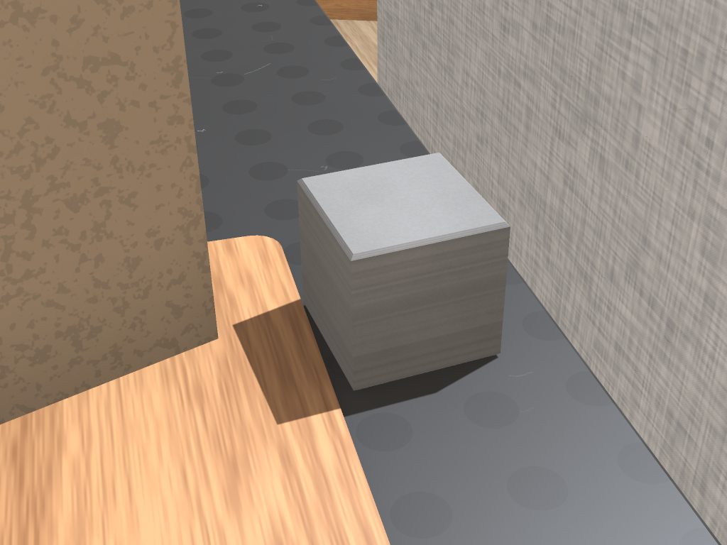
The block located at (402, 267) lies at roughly 262 mm from the camera.
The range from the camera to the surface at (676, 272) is 678 mm.
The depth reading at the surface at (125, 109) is 245 mm.
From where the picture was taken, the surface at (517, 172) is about 912 mm away.
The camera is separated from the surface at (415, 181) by 286 mm.
